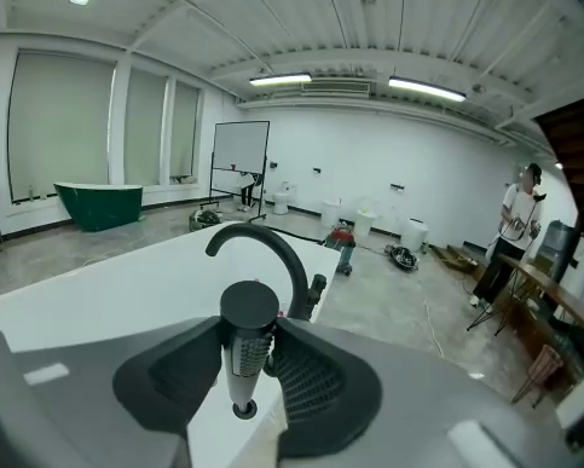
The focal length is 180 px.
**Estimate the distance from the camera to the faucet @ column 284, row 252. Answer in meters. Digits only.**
0.27

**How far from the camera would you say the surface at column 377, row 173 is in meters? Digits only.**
3.85

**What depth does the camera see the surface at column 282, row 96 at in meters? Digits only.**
3.80

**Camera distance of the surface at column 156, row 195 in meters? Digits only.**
2.94

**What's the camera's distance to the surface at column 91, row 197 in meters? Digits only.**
1.42

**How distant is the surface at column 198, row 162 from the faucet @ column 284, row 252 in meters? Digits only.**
4.38

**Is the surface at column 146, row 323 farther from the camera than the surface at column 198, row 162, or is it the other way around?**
surface at column 198, row 162

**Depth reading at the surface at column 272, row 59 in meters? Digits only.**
2.43

